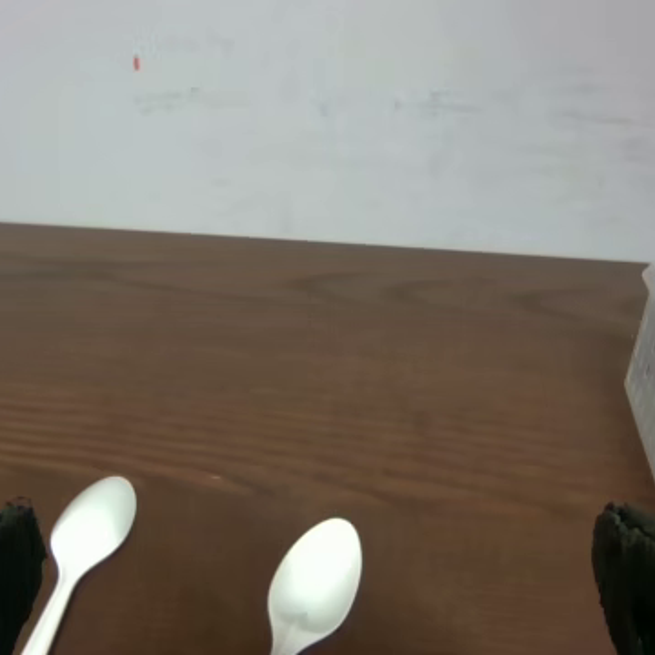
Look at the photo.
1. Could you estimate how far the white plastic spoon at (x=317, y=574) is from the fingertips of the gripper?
About 0.190 m.
